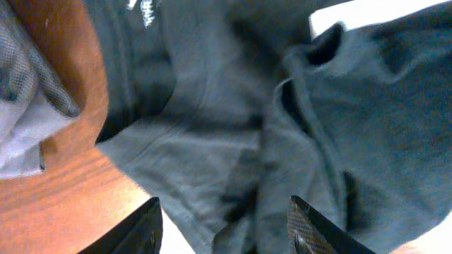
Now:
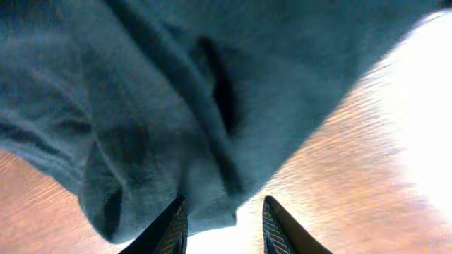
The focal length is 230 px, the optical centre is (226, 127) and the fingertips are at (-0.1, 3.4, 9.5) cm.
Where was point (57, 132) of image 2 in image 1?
[208, 197]
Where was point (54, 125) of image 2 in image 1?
[207, 191]
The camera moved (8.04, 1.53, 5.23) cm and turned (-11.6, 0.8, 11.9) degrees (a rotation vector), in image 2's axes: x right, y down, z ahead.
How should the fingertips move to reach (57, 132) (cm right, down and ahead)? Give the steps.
Same point in image 1: (208, 197)
Lens distortion: small
Corrected for the turn = (208, 197) rotated by (11.6, -0.8, -11.9) degrees = (215, 151)
Disparity in x = 215 − 57 = 158 px
Pixels from centre = 215 − 226 = -11 px
Depth = (focal length × move right − pixels from centre × move ahead) / disparity = (230 × 8.04 − (-11) × 5.23) / 158 = (1849.2 − (-57.53)) / 158 = 1906.73 / 158 = 12.1 cm
Right of the camera = (x − centre x) × depth / focal length = (57 − 226) × 12.1 / 230 = -8.9 cm
Down from the camera = (y − centre y) × depth / focal length = (132 − 127) × 12.1 / 230 = 0.3 cm
Offset = (right, down, depth) − fingertips = (-8.9, 0.3, 12.1) − (-0.1, 3.4, 9.5) = (-8.8, -3.1, 2.6) cm
Would closing now pinch that exact spot? no
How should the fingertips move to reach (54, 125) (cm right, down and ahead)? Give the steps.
Same point in image 1: (207, 191)
Lens distortion: small
Corrected for the turn = (207, 191) rotated by (11.6, -0.8, -11.9) degrees = (213, 146)
Disparity in x = 213 − 54 = 159 px
Pixels from centre = 213 − 226 = -13 px
Depth = (focal length × move right − pixels from centre × move ahead) / disparity = (230 × 8.04 − (-13) × 5.23) / 159 = (1849.2 − (-67.99)) / 159 = 1917.19 / 159 = 12.1 cm
Right of the camera ≈ -9.2 cm
Down from the camera ≈ -0.1 cm
Offset = (right, down, depth) − fingertips = (-9.2, -0.1, 12.1) − (-0.1, 3.4, 9.5) = (-9.1, -3.5, 2.6) cm
Would closing now pinch that exact spot? no
